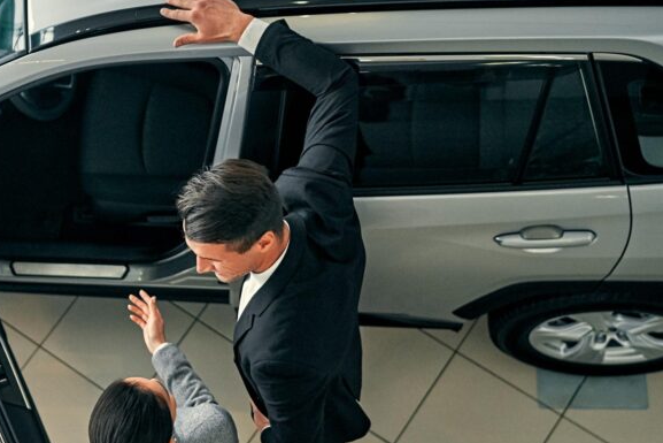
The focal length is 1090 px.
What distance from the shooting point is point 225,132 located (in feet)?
9.15

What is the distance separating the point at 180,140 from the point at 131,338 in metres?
0.87

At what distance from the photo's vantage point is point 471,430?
12.3 ft

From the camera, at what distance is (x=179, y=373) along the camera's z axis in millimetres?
2658

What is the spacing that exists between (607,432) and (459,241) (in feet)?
4.01

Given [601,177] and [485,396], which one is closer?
[601,177]

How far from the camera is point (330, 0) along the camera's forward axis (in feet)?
8.21

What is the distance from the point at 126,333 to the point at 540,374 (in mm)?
1463

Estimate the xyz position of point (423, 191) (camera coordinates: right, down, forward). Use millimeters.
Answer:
(232, -75, 2823)

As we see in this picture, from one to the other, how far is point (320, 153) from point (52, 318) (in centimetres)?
169

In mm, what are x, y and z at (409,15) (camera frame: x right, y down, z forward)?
(174, -464, 2514)

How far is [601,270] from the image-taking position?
3.03 metres

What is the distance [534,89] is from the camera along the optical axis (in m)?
2.70

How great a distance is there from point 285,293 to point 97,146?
1.25 metres

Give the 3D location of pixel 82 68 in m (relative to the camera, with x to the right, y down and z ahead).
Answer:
(-0.61, -0.37, 2.62)

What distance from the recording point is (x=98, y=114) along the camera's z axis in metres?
3.47

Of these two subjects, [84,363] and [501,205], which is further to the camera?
[84,363]

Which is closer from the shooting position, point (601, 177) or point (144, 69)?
point (601, 177)

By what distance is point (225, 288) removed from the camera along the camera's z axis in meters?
3.23

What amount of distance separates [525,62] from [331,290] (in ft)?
2.29

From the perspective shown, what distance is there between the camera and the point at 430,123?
2766mm
